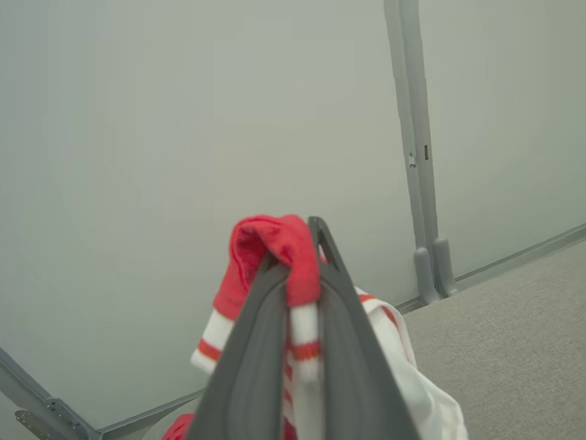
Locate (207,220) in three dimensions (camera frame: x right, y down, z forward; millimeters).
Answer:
(-134, 1, 470)

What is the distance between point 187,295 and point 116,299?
0.114 metres

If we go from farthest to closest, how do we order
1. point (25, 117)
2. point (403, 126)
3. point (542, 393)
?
point (403, 126) > point (25, 117) > point (542, 393)

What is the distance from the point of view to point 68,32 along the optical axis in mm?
337

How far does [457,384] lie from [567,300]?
0.194m

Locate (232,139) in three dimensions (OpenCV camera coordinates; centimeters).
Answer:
(-8.7, -11.7, 42.9)

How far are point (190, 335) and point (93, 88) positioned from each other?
431 millimetres

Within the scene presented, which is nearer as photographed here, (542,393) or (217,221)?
(542,393)

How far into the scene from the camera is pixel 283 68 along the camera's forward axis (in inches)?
15.96

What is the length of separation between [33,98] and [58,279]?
26.8cm

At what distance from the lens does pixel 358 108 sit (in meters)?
0.451

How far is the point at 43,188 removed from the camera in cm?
40.0

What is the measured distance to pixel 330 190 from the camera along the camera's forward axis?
0.496 meters

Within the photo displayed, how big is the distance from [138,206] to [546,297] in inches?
22.31

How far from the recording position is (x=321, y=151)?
0.466 meters

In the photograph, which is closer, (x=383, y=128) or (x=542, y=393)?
(x=542, y=393)

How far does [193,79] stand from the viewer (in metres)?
0.389

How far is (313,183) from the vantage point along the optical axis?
48.4 cm

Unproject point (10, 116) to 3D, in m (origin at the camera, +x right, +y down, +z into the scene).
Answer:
(-0.359, -0.131, 0.358)

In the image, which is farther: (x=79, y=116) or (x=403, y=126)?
(x=403, y=126)

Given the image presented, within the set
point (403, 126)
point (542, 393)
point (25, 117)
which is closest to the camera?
point (542, 393)

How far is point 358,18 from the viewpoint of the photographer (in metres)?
0.398

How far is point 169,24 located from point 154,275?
367mm
